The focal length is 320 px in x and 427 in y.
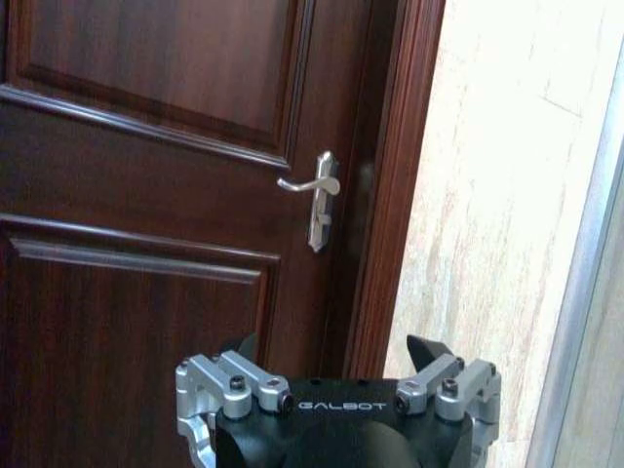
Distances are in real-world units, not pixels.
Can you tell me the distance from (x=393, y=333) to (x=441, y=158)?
25.5cm

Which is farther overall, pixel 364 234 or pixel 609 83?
pixel 609 83

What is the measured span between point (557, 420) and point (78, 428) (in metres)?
0.989

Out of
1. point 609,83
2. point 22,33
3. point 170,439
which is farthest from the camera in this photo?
point 609,83

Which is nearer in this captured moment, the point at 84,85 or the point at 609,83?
the point at 84,85

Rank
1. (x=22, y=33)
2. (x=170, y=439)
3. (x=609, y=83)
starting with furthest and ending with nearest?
(x=609, y=83) → (x=170, y=439) → (x=22, y=33)

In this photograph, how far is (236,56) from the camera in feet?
1.716

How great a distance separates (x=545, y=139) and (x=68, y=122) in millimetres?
863

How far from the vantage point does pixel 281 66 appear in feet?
1.803

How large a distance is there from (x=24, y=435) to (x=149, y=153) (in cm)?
38.4

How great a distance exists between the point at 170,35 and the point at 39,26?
0.164m

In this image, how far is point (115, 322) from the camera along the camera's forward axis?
1.687ft

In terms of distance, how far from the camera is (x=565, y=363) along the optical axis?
29.11 inches

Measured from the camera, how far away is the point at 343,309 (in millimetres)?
581

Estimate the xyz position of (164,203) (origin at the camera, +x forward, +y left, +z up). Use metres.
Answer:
(0.515, 0.250, 0.042)

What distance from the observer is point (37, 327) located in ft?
1.572

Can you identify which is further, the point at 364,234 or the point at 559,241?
the point at 559,241

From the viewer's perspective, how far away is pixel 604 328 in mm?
813

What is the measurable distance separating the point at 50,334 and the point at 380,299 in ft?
1.726

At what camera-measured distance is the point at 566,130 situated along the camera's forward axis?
67.8 cm

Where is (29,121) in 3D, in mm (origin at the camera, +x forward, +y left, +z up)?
(443, 405, 122)

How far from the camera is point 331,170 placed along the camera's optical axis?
1.955ft

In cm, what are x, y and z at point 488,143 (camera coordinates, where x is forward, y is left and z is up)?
(60.7, -32.9, 13.5)
